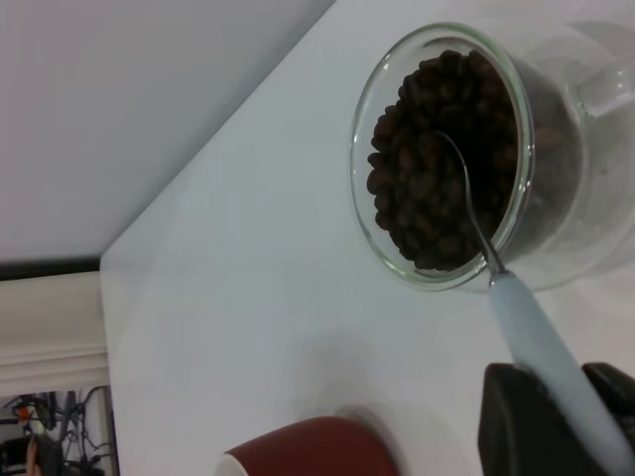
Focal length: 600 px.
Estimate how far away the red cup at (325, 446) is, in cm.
34.5
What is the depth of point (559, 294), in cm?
25.6
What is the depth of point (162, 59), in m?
0.444
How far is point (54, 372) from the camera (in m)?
0.899
